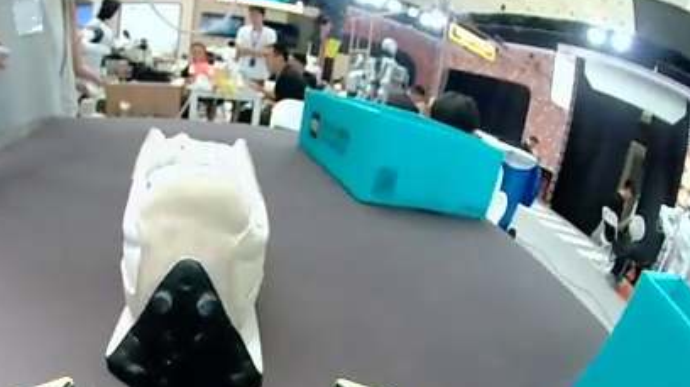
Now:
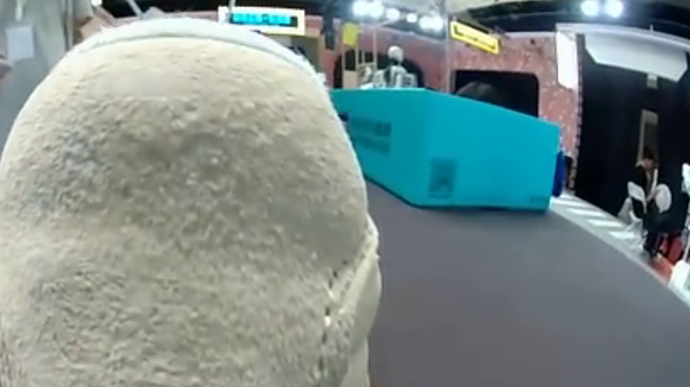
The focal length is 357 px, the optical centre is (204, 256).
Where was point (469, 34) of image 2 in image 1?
[467, 38]
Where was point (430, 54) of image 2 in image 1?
[425, 50]
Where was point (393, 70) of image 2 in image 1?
[384, 61]
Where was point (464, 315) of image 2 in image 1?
[364, 283]
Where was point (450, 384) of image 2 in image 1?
[339, 320]
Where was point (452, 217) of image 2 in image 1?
[387, 214]
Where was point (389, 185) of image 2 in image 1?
[341, 179]
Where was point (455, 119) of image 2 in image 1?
[404, 138]
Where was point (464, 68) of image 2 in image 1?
[457, 68]
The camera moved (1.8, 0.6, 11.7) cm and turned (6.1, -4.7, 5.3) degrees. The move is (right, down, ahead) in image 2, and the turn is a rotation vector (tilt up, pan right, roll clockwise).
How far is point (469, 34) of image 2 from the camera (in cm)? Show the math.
In image 1: (467, 38)
Lens distortion: too large to triangulate
Estimated depth ≈ 363.4 cm
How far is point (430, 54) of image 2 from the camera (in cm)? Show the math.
In image 1: (425, 50)
Lens distortion: too large to triangulate
Estimated depth ≈ 399.8 cm
